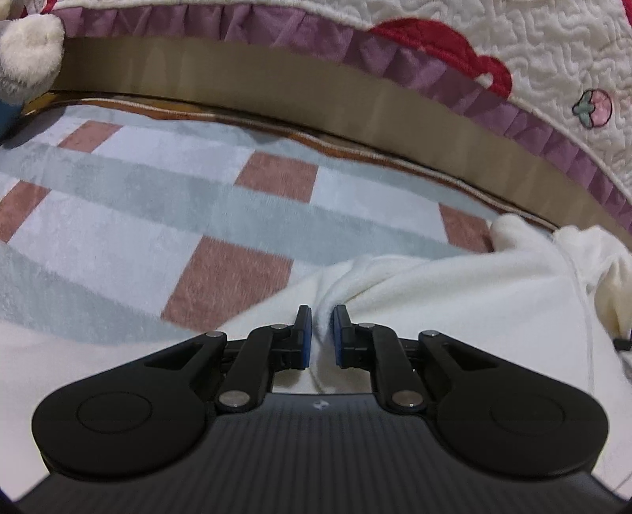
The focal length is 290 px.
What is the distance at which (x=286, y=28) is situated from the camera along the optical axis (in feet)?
0.712

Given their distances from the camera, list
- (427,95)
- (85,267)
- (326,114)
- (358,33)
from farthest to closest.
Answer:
(326,114)
(427,95)
(358,33)
(85,267)

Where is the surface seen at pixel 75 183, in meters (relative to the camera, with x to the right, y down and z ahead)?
(-0.229, -0.059, 0.202)

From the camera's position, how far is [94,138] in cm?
25.1

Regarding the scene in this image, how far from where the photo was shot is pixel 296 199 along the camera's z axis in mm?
255

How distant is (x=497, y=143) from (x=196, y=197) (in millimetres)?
360

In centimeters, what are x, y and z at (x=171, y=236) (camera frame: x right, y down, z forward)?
(-10.7, -0.8, 19.6)

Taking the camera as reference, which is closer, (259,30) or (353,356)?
(353,356)

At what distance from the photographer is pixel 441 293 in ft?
0.533

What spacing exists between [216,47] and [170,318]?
32.0 centimetres

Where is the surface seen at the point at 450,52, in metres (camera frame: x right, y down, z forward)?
(0.143, -0.210, 0.245)

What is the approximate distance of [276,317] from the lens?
161 mm

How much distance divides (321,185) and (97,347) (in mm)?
232

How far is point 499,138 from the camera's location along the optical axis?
1.030 feet

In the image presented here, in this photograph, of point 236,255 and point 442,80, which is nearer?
point 236,255

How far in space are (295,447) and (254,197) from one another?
0.720 feet

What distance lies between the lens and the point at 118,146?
0.251 m

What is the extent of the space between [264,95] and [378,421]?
0.369m

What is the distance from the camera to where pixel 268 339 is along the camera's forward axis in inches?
3.66

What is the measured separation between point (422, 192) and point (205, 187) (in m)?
0.229

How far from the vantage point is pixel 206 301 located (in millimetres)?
170

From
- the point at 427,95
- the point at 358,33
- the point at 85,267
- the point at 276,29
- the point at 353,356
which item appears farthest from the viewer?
the point at 427,95

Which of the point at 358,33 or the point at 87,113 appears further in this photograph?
the point at 87,113
